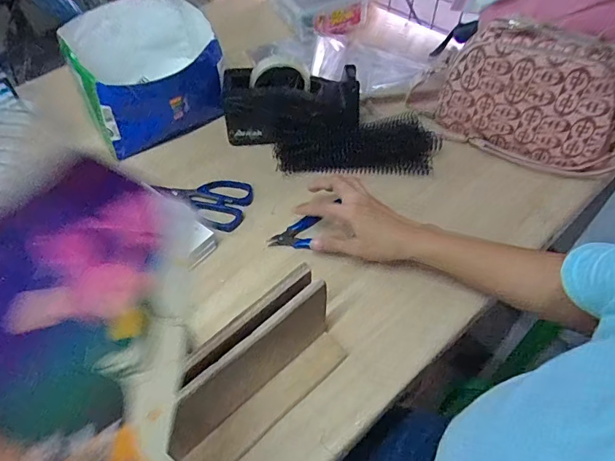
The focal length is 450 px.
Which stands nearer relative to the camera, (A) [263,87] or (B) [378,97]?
(A) [263,87]

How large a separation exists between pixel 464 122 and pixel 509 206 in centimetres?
15.6

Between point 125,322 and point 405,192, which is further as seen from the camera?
point 405,192

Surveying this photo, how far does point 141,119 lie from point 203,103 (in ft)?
0.36

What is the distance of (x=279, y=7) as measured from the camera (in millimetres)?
957

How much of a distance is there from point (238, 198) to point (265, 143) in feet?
0.40

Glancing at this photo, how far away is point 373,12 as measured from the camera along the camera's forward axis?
105.0 cm

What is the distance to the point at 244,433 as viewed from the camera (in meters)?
0.43

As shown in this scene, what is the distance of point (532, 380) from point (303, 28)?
0.80 meters

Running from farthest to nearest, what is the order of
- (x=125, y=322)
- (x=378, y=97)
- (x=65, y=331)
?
(x=378, y=97), (x=125, y=322), (x=65, y=331)

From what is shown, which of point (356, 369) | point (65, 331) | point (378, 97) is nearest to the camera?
point (65, 331)

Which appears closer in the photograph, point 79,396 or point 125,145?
point 79,396

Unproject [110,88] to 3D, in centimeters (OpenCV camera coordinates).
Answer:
(-26.8, -19.3, 58.2)

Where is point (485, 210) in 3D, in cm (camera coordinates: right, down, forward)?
(24.4, -2.8, 64.6)

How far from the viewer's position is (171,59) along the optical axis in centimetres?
82.0

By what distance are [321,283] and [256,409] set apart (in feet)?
0.47

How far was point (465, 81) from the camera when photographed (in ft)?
2.21

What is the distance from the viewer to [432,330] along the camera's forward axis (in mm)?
518

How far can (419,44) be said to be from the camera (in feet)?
3.24

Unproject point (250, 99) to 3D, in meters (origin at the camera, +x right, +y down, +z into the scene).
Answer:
(-0.085, -0.194, 0.656)

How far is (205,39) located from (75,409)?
0.75 meters

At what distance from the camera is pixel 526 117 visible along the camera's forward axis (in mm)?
659

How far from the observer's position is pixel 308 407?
17.94 inches
